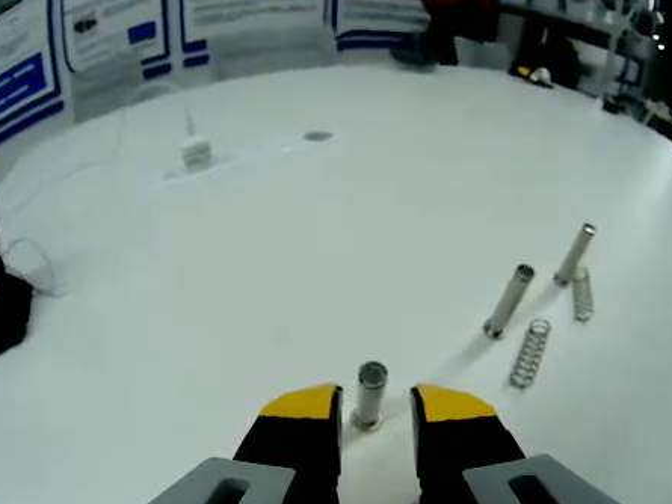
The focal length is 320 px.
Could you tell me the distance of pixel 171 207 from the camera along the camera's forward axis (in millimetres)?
304

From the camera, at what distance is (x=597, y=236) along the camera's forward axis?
263 mm

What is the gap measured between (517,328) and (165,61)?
207.8cm

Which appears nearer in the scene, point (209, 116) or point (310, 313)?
point (310, 313)

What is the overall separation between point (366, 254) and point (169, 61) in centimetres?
195.0

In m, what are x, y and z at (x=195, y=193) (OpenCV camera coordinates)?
(-0.154, -0.061, 0.322)

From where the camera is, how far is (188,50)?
1.486 m

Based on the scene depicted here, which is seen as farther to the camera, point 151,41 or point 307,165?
point 151,41

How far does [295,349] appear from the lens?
0.188 m

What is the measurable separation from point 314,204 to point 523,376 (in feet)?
0.754

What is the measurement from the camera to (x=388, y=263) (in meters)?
0.242

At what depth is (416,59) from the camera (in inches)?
33.70

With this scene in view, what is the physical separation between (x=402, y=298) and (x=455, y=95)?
2.169 feet

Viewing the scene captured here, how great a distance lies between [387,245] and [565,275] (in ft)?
0.501

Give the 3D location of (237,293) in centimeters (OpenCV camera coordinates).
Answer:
(-7.0, 3.0, 22.0)

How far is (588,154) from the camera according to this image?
0.448 metres

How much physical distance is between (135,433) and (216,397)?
0.196 feet

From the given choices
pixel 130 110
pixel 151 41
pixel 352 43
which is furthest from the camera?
pixel 352 43

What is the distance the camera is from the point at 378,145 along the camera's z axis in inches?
16.06

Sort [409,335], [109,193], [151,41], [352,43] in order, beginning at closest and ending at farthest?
[409,335] → [109,193] → [151,41] → [352,43]

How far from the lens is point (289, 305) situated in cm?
21.3

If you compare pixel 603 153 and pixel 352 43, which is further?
pixel 352 43

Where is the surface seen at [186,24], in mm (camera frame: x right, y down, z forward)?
(-920, -1292, 1374)
